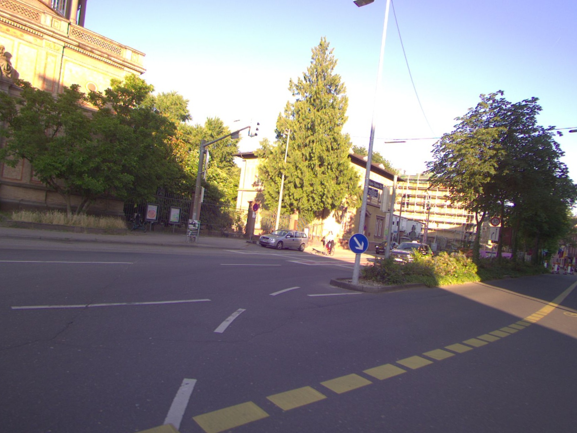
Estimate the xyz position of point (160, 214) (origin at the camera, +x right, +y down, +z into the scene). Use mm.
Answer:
(-9616, -164, 26841)

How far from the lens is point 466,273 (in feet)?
56.7

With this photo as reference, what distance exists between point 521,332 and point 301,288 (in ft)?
16.3

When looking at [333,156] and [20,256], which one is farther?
[333,156]

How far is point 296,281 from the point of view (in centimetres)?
1037

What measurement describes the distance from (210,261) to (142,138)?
884cm

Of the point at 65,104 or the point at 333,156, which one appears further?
the point at 333,156

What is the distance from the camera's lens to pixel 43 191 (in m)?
19.2

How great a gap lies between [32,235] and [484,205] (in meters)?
21.6

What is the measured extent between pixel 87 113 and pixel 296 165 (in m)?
17.8

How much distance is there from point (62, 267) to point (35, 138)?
35.4 feet

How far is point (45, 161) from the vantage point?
15.5m

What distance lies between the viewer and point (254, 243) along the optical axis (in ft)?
87.8

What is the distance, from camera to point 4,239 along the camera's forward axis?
1295 cm

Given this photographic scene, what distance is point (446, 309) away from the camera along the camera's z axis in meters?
8.89

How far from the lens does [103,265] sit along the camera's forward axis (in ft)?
28.9

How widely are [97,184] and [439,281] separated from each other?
1514 centimetres

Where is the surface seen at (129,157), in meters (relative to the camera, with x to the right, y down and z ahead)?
(-7.70, -2.72, 17.43)

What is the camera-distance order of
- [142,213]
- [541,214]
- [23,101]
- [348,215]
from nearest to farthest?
[23,101] → [142,213] → [541,214] → [348,215]

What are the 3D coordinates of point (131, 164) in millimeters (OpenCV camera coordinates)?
(-7560, -2397, 17258)

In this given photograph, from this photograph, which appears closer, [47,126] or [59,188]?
[47,126]

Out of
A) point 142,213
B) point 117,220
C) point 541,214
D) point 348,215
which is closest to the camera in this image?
point 117,220

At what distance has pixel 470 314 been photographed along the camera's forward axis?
8571 mm
